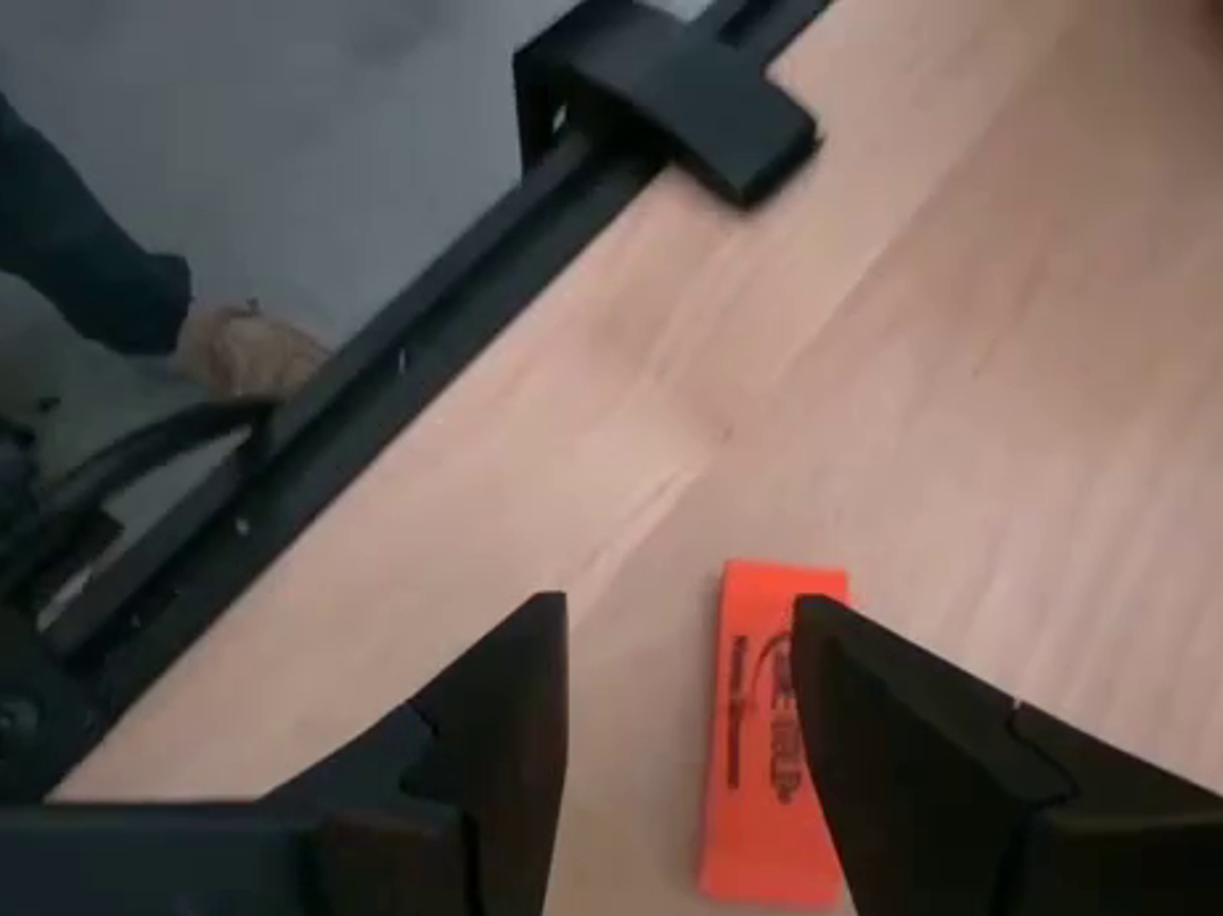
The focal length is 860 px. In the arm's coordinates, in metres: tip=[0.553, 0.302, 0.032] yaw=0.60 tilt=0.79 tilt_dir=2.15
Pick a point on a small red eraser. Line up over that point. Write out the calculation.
Small red eraser: pixel (769, 859)
Spot straight below the gripper: (659, 668)
Gap right in the picture ~ 0.014 m
Gap up in the picture ~ -0.027 m
Picture right, in the arm's axes = (cos(yaw), sin(yaw)) = (cos(0.60), sin(0.60)) = (0.825, 0.565)
Picture up, in the arm's axes = (-sin(yaw), cos(yaw)) = (-0.565, 0.825)
Move = gap right * picture right + gap up * picture up = 0.014 * (0.825, 0.565) + (-0.027) * (-0.565, 0.825) = (0.027, -0.014) m
New position = tip + move = (0.553, 0.302) + (0.027, -0.014) = (0.580, 0.288) m
Distance to move = sqrt(0.027**2 + (-0.014)**2) = 0.030 m
Lined up already (within 0.02 m)? 0.030 >= 0.02, so no
